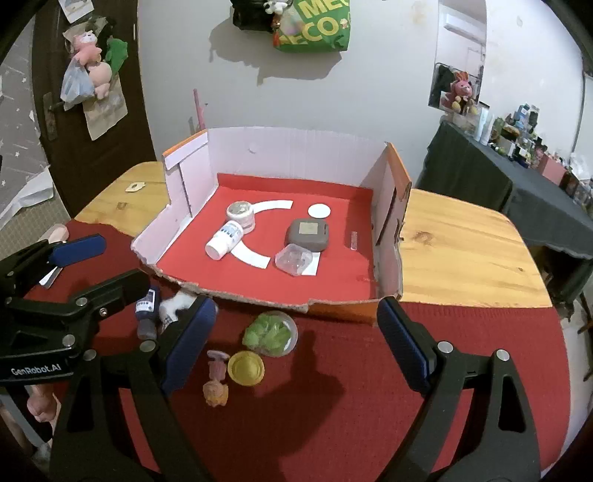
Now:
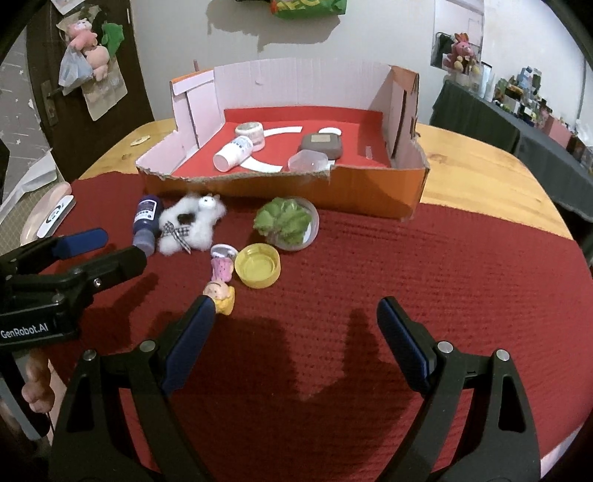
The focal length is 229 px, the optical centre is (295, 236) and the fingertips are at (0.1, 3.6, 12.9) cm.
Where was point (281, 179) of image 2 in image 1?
[264, 306]
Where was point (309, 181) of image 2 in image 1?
[290, 307]
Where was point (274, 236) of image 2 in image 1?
[260, 349]
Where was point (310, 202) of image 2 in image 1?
[291, 317]
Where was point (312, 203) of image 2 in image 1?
[293, 317]
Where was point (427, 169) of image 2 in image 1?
[398, 296]
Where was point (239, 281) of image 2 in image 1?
[231, 380]
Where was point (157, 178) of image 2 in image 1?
[154, 272]
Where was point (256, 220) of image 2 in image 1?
[244, 338]
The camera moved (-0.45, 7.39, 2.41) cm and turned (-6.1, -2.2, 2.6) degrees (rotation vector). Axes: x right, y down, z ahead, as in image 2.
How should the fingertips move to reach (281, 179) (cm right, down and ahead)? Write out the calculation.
Match in image 1: (264, 306)
Lens distortion: small
With the camera's turn undone = (264, 306) rotated by (6.1, 2.2, -2.6) degrees = (276, 281)
Parallax in y = 281 - 179 = 102 px
Pixels from centre = 281 - 236 = 45 px
Depth = (focal length * move down - pixels from centre * move ahead) / parallax = (229 * 7.39 - 45 * 2.41) / 102 = (1692.31 - 108.45) / 102 = 1583.86 / 102 = 15.5 cm
Right of the camera ≈ -1.0 cm
Down from the camera ≈ -4.0 cm
Offset = (right, down, depth) - fingertips = (-1.0, -4.0, 15.5) - (0.1, 3.6, 12.9) = (-1.1, -7.6, 2.6) cm
Between the fingers? no
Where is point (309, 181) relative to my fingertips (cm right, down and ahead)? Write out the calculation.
Match in image 1: (290, 307)
Lens distortion: small
With the camera's turn undone = (290, 307) rotated by (6.1, 2.2, -2.6) degrees = (301, 281)
Parallax in y = 281 - 181 = 100 px
Pixels from centre = 281 - 236 = 45 px
Depth = (focal length * move down - pixels from centre * move ahead) / parallax = (229 * 7.39 - 45 * 2.41) / 100 = (1692.31 - 108.45) / 100 = 1583.86 / 100 = 15.8 cm
Right of the camera = (x - centre x) * depth / focal length = (309 - 295) * 15.8 / 229 = 1.0 cm
Down from the camera = (y - centre y) * depth / focal length = (181 - 236) * 15.8 / 229 = -3.8 cm
Offset = (right, down, depth) - fingertips = (1.0, -3.8, 15.8) - (0.1, 3.6, 12.9) = (0.9, -7.4, 2.9) cm
Between the fingers? no
